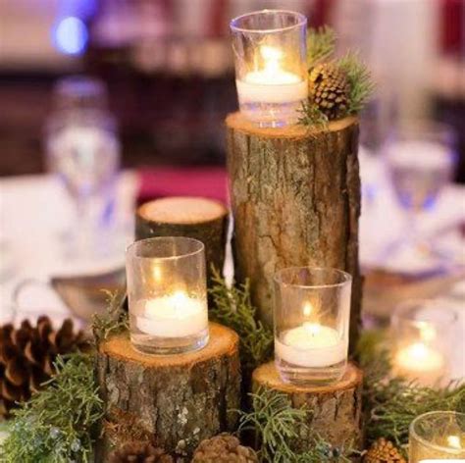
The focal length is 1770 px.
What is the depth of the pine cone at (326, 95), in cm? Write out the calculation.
Opposite edges: (329, 62), (329, 120)
Actual span: about 3.7 cm
Span in the image = 120 - 62 = 58 px
Depth = focal length * actual span / span in the image = 1770 * 3.7 / 58 = 112.9 cm
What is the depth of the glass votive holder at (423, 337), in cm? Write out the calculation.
Opposite edges: (426, 299), (425, 385)
Actual span: about 6.1 cm
Span in the image = sqrt((426 - 425)^2 + (385 - 299)^2) = 86 px
Depth = focal length * actual span / span in the image = 1770 * 6.1 / 86 = 125.5 cm
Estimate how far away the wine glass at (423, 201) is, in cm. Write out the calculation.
Opposite edges: (418, 122), (440, 263)
Actual span: about 12.6 cm
Span in the image = sqrt((440 - 418)^2 + (263 - 122)^2) = 143 px
Depth = focal length * actual span / span in the image = 1770 * 12.6 / 143 = 156.0 cm
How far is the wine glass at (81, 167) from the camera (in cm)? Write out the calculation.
Opposite edges: (81, 77), (81, 256)
Actual span: about 16.3 cm
Span in the image = 256 - 77 = 179 px
Depth = focal length * actual span / span in the image = 1770 * 16.3 / 179 = 161.2 cm
